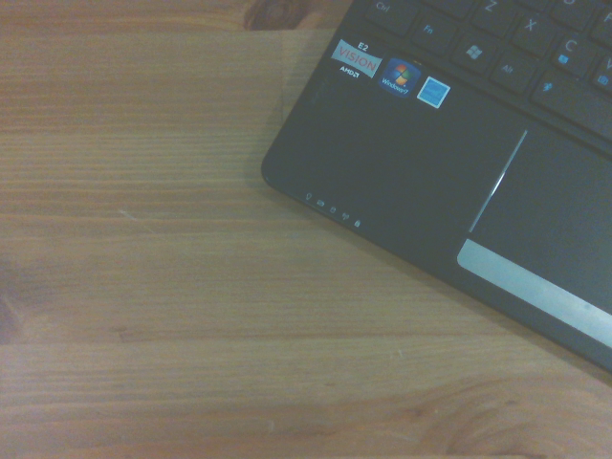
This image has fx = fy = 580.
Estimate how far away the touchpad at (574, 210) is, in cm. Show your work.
True size ~ 5.7 cm
Edges: (540, 275), (603, 158)
Size in the image = sqrt((603 - 540)**2 + (275 - 158)**2) = 133 px
Depth = focal length * true size / size in the image = 580 * 5.7 / 133 = 24.9 cm
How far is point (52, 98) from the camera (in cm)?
26.6
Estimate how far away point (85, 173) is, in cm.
26.0
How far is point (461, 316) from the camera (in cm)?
24.5
